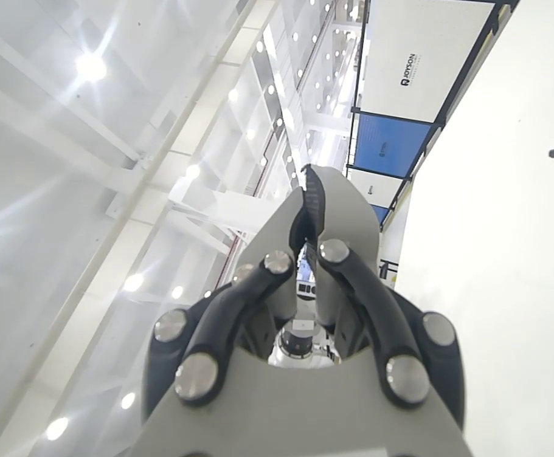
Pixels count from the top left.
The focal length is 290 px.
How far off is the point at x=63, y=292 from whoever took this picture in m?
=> Estimated at 6.38 meters.
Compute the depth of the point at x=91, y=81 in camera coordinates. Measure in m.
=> Around 5.52 meters.
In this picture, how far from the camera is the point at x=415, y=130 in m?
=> That's 3.00 meters.
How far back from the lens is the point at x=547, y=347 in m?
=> I'd estimate 0.19 meters.
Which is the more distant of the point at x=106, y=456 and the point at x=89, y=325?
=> The point at x=106, y=456 sits farther back.
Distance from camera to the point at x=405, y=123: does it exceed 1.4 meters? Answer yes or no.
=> yes
